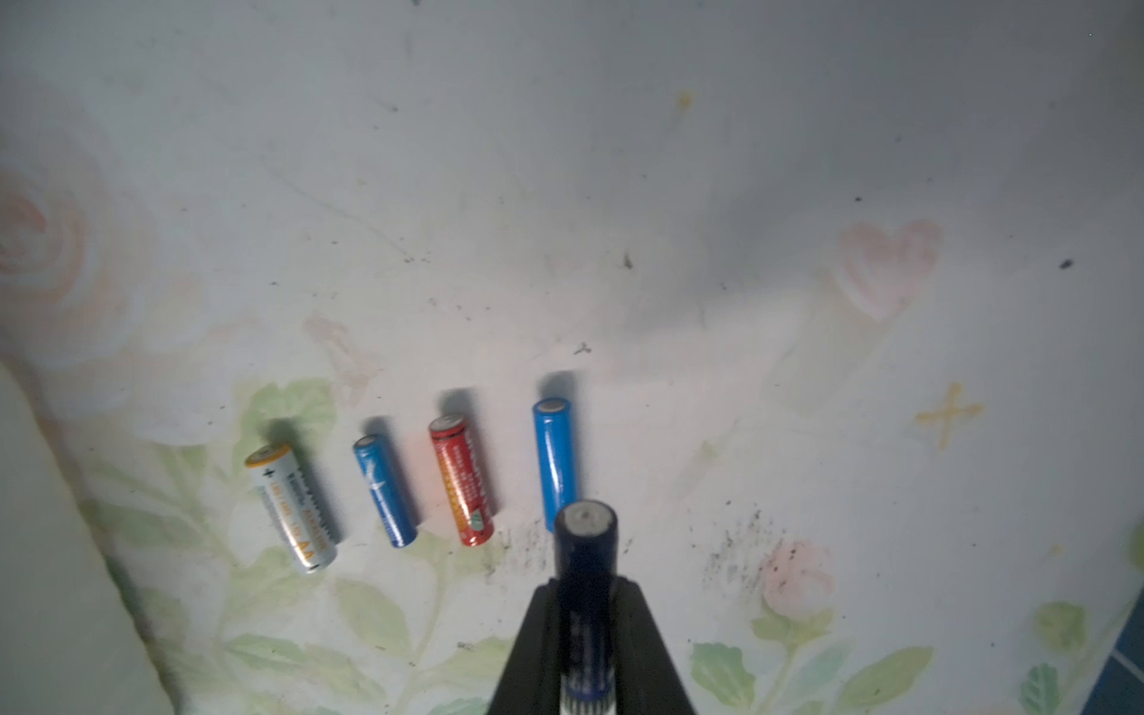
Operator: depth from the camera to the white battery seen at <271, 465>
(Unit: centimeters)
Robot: It's roughly 14.5 centimeters from the lens.
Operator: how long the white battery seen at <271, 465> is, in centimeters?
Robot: 5.0 centimeters or so.
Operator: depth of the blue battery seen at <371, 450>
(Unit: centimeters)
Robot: The depth is 14.7 centimeters.
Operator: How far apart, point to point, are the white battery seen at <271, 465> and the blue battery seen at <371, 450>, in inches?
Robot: Roughly 1.4 inches in a straight line.
